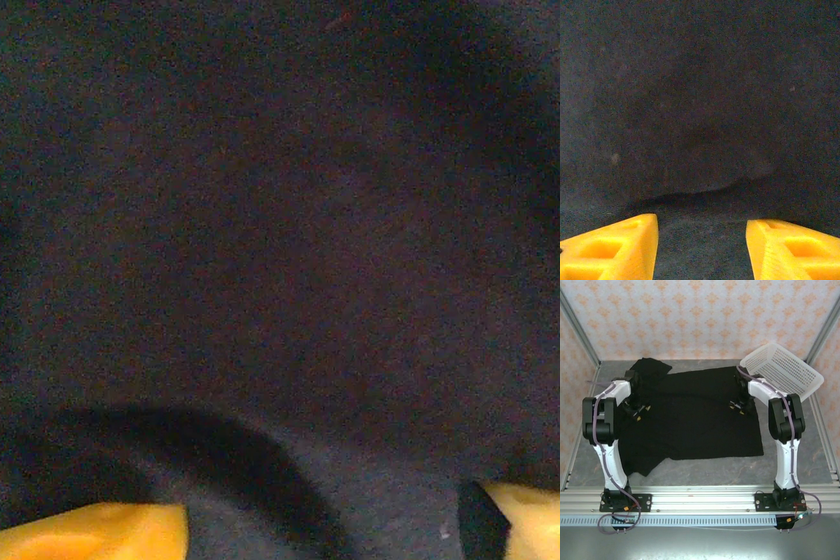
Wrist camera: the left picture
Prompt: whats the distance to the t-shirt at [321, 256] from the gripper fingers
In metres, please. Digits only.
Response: 0.045

